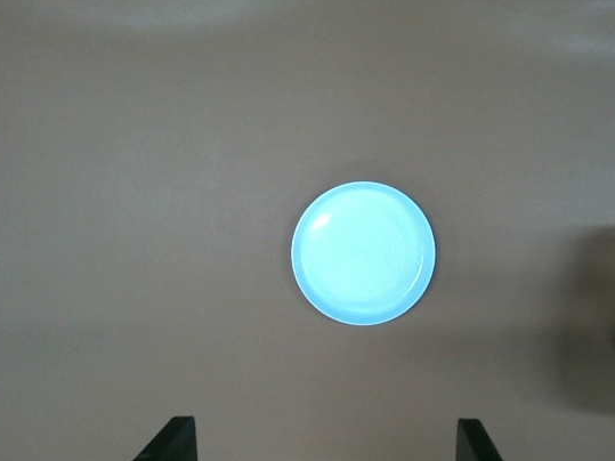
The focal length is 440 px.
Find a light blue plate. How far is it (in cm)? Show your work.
Position in the image: (364, 253)
Endpoints: (291, 253), (435, 253)
Apparent size = 435 − 291 = 144 px
Physical size ≈ 18.7 cm
Depth = focal length × physical size ÷ apparent size = 440 × 18.7 ÷ 144 = 57.1 cm
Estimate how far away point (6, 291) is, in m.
0.601
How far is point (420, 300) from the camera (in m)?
0.596
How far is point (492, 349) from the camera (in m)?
0.600
